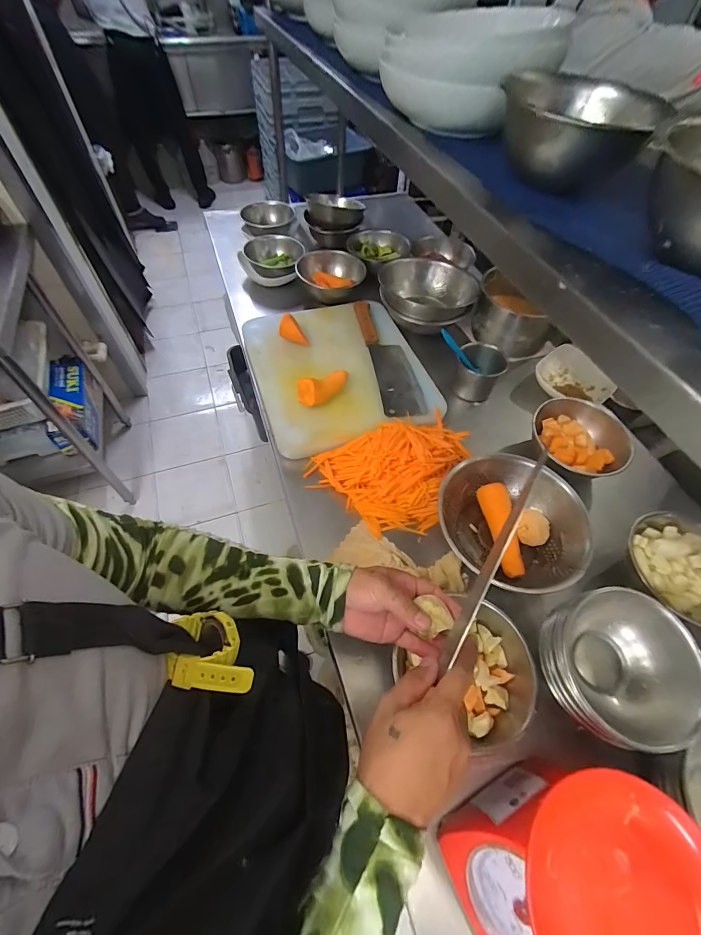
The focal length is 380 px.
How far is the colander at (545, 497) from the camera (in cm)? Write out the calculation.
Opposite edges: (439, 523), (590, 523)
Physical size ≈ 24.3 cm
Size in the image = 590 − 439 = 151 px
Distance = focal length × physical size / size in the image = 380 × 24.3 / 151 = 61.2 cm
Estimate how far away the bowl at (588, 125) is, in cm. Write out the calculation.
Opposite edges: (505, 114), (674, 114)
Physical size ≈ 16.2 cm
Size in the image = 674 − 505 = 169 px
Distance = focal length × physical size / size in the image = 380 × 16.2 / 169 = 36.4 cm
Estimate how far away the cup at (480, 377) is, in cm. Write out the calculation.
Opposite edges: (480, 342), (480, 404)
Physical size ≈ 12.9 cm
Size in the image = 404 − 342 = 62 px
Distance = focal length × physical size / size in the image = 380 × 12.9 / 62 = 79.1 cm
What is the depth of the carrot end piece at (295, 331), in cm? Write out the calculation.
Opposite edges: (285, 313), (305, 346)
Physical size ≈ 8.3 cm
Size in the image = √((305 − 285)² + (346 − 313)²) = 39 px
Distance = focal length × physical size / size in the image = 380 × 8.3 / 39 = 80.9 cm
